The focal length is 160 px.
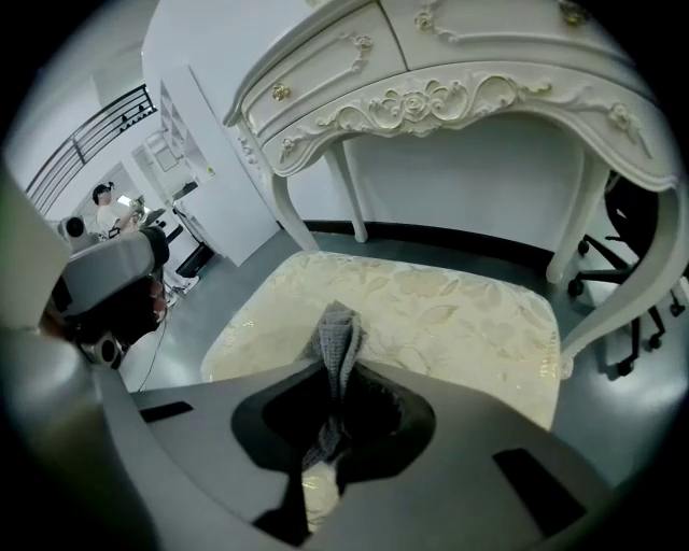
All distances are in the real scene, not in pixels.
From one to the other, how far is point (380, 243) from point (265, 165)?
2.180ft

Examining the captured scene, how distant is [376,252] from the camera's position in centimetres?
84.5

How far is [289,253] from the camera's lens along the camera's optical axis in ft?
3.965

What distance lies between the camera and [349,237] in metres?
1.017

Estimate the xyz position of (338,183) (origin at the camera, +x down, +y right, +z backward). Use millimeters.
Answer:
(-431, -16, -682)

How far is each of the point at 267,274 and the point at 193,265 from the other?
5.703 ft

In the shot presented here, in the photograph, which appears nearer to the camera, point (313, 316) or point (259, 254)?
point (313, 316)

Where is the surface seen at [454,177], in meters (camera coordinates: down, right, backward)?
(-0.364, 0.407, -0.462)

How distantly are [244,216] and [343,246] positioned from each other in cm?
101.1

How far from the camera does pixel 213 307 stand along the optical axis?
113.7cm

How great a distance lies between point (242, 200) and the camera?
1.232 m

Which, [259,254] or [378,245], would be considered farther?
[259,254]

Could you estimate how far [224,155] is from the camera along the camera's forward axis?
3.207 feet

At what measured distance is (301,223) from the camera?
0.561 metres

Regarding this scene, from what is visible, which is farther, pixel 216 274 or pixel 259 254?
pixel 216 274

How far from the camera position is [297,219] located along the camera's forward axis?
0.543 m

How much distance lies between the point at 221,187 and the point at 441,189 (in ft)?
5.065

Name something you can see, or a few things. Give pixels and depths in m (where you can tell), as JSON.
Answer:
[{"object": "cushioned seat", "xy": [453, 313], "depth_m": 0.102}, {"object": "cloth", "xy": [336, 329]}, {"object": "white dressing table", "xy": [453, 76]}]
